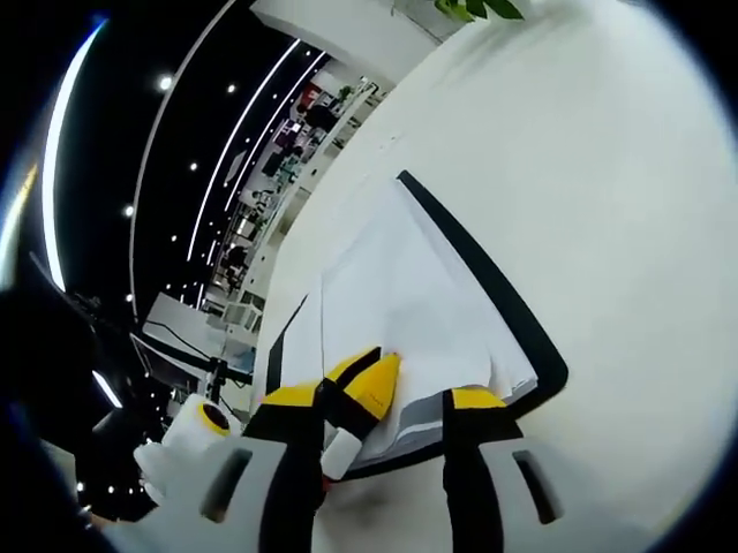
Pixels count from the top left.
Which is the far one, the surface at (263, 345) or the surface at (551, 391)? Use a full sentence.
Given the surface at (263, 345) and the surface at (551, 391), the farther one from the lens is the surface at (263, 345).

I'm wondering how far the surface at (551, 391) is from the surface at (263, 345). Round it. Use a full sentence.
The straight-line distance between the surface at (263, 345) and the surface at (551, 391) is 0.69 metres.

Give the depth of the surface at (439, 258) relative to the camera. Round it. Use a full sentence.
The range from the camera to the surface at (439, 258) is 0.18 metres.

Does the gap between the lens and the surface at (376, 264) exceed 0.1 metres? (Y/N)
Y

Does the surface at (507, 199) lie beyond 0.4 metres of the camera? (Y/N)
N

